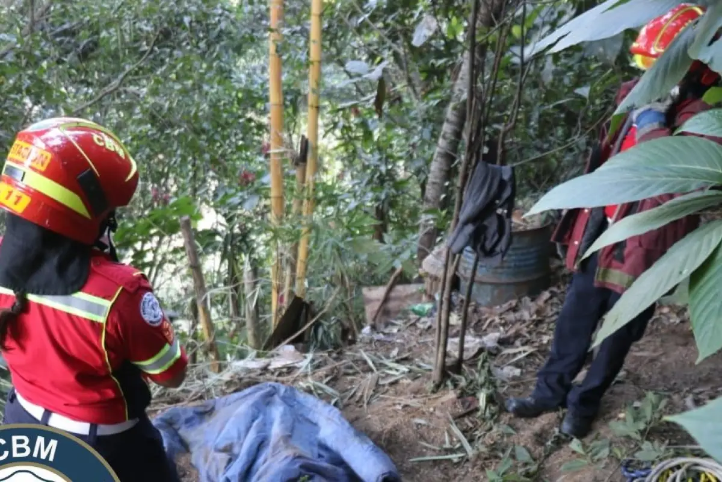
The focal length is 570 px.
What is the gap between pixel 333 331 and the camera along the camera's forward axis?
136 inches

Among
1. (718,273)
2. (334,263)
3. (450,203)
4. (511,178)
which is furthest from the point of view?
(450,203)

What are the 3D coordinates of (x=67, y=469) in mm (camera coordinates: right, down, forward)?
(-562, 436, 1085)

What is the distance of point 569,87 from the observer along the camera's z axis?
3.38m

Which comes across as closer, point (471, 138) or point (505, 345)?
point (471, 138)

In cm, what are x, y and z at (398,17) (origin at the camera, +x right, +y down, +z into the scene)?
(24, -145, 369)

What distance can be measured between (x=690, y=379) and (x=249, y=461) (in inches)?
75.9

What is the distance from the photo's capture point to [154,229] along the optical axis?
316 cm

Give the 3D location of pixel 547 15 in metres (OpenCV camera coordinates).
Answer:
(0.84, -1.02, 2.57)

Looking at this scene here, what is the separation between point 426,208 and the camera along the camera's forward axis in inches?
154

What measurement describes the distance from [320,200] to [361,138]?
102 cm

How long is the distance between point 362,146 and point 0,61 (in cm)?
235

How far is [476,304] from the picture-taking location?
12.0ft

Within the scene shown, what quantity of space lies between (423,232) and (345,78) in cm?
181

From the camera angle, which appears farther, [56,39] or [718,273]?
[56,39]

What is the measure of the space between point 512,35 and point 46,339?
249 cm

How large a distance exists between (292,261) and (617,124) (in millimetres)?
2469

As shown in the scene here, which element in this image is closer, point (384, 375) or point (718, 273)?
point (718, 273)

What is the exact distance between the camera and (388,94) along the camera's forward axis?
4.14 m

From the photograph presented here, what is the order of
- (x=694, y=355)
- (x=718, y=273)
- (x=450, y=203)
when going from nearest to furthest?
(x=718, y=273)
(x=694, y=355)
(x=450, y=203)

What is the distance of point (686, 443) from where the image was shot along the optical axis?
205cm

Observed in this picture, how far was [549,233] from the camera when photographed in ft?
12.0

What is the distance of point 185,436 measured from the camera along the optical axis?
8.05 feet
